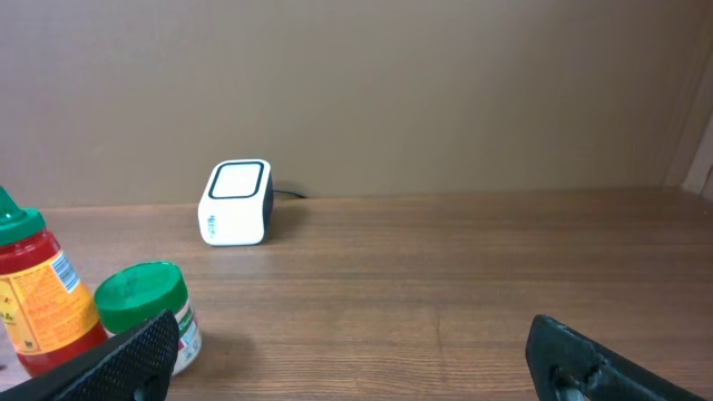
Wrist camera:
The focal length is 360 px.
- How much reach is still needed along the approach axis to get level with the round green-lidded jar?
a) 95 millimeters
b) 159 millimeters
- b
- Is the sauce bottle positioned less than 700 millimeters from the arm's fingertips?
a) Yes
b) No
- a
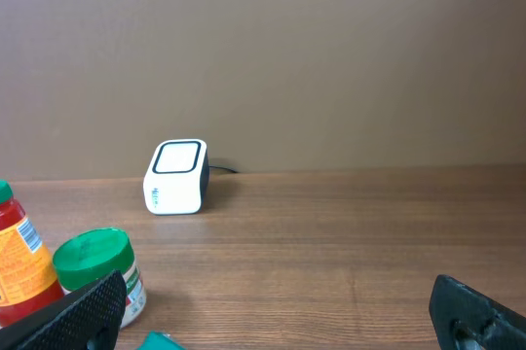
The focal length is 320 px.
- How much reach is still needed along the approach axis to get level with the bottle located at [10, 253]?
a) 47 millimeters
b) 83 millimeters
c) 145 millimeters
- c
- Is the green-lidded jar positioned less than 400 millimeters from the arm's fingertips?
a) No
b) Yes
- b
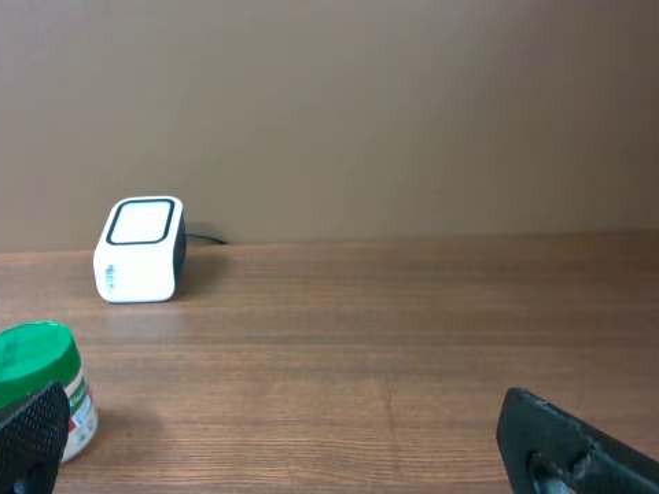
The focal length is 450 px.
- How much reach is still needed along the approach axis to get level with the round green-lidded jar?
a) 159 millimeters
b) 80 millimeters
- a
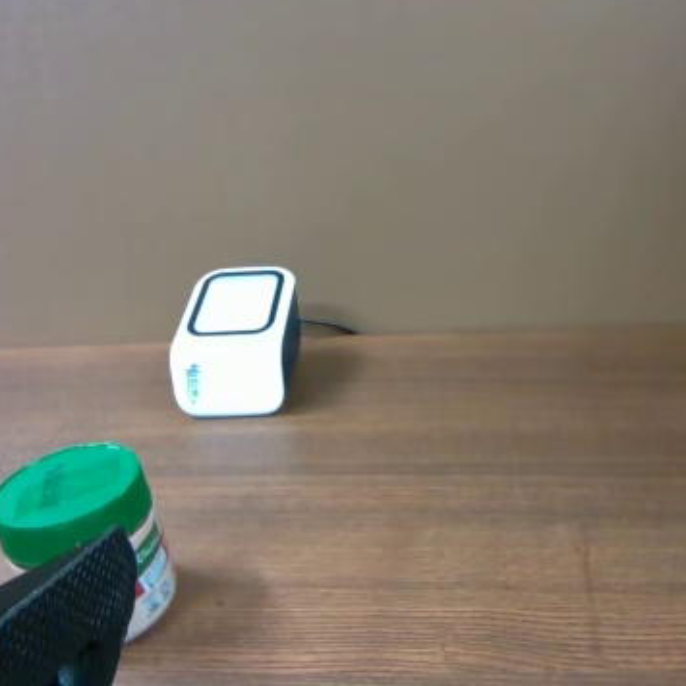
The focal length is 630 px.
- How much reach is still needed along the approach axis to get level with the round green-lidded jar?
a) 159 millimeters
b) 86 millimeters
- a
